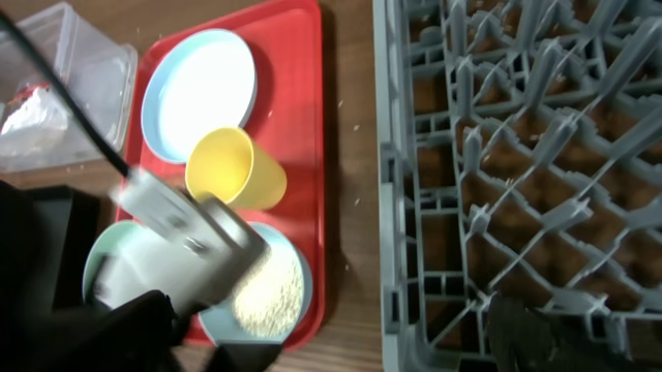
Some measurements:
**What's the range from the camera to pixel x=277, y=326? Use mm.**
320 millimetres.

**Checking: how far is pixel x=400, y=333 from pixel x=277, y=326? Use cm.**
14.8 centimetres.

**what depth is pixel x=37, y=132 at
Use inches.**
17.6 inches.

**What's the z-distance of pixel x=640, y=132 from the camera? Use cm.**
21.4 centimetres.

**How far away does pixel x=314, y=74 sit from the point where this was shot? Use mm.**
385 millimetres.

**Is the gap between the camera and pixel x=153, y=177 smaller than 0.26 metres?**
Yes.

